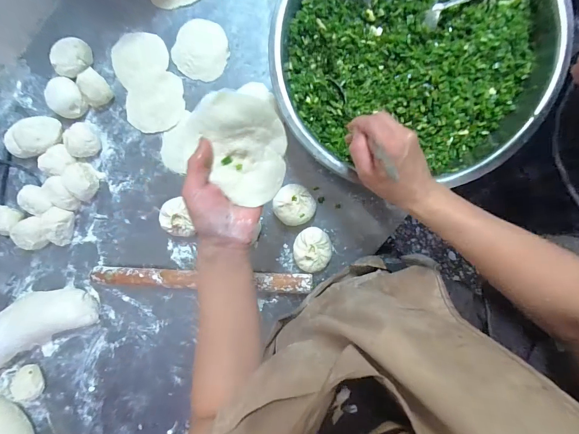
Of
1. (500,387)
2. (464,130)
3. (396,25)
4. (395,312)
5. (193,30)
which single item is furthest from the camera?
(193,30)

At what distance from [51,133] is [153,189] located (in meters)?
0.224

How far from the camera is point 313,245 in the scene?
50.3 cm

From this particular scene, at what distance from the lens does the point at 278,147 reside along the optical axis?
33.8cm

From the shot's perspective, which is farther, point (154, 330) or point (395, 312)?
point (154, 330)

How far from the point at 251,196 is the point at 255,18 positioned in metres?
0.388

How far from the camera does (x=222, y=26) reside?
550 millimetres

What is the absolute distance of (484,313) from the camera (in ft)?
1.072

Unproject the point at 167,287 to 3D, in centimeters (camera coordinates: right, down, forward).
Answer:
(-21.6, 12.5, 53.4)

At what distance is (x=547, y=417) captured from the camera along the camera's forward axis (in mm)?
162

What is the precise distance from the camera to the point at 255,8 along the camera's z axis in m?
0.537

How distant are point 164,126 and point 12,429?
0.651 m

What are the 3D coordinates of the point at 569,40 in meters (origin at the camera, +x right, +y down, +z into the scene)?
(0.355, -0.224, 0.382)

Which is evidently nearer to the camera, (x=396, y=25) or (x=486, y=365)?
(x=486, y=365)

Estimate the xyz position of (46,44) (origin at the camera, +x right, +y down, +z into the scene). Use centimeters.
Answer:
(-47.4, -33.7, 58.6)

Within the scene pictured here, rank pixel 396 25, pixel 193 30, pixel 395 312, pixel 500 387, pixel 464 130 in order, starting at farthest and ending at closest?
pixel 193 30
pixel 396 25
pixel 464 130
pixel 395 312
pixel 500 387

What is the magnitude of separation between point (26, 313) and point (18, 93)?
42.7 centimetres

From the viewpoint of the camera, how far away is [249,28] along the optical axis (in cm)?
53.5

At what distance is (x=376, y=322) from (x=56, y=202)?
1.967 feet

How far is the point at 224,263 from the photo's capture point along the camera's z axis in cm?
31.5

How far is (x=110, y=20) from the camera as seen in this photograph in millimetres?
587

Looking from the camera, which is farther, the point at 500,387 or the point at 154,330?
the point at 154,330

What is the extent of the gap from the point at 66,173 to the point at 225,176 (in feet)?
1.414
